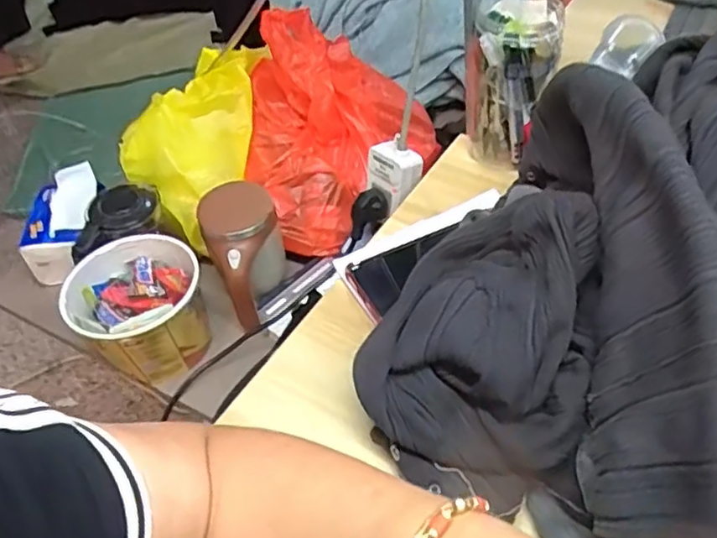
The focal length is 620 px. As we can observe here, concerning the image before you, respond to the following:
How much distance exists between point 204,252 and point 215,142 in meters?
0.14

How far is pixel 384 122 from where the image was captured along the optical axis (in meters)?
0.82

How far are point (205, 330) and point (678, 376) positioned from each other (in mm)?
531

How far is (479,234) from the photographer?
456 millimetres

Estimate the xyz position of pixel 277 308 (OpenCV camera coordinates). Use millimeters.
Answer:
(-99, 49, 760)

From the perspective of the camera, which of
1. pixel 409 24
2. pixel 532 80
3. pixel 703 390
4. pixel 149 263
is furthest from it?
pixel 409 24

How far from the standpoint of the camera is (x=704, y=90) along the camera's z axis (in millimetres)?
429

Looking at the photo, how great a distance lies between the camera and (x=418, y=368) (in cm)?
41.9

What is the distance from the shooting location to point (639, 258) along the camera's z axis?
0.36 meters

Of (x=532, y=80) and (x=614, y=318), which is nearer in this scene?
(x=614, y=318)

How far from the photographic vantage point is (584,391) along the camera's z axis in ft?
1.25

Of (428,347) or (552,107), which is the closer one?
(428,347)

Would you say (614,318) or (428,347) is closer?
(614,318)

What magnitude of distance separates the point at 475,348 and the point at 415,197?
0.28m

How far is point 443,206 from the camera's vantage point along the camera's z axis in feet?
2.07

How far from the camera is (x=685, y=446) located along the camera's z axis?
31.4 centimetres

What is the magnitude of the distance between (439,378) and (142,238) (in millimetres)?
455

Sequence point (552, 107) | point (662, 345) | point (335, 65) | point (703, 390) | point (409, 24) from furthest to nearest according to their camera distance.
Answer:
point (409, 24), point (335, 65), point (552, 107), point (662, 345), point (703, 390)

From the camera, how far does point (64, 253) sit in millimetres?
819

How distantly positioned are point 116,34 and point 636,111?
2.21 metres

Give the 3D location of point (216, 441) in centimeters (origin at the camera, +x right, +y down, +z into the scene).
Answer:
(-7.3, 8.9, 32.0)

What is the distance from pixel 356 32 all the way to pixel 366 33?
1.6cm

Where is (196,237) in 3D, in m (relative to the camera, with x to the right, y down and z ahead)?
(-0.208, -0.039, 0.816)
